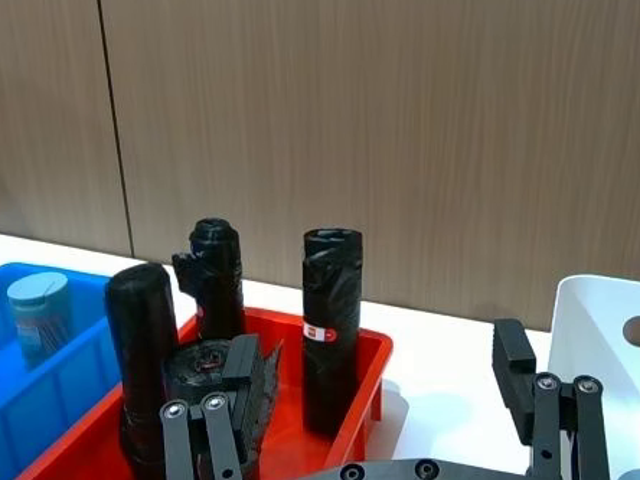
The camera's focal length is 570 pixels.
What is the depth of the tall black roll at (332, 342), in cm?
45.3
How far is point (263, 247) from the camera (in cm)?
67.6
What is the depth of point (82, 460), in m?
0.364
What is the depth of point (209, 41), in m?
0.617
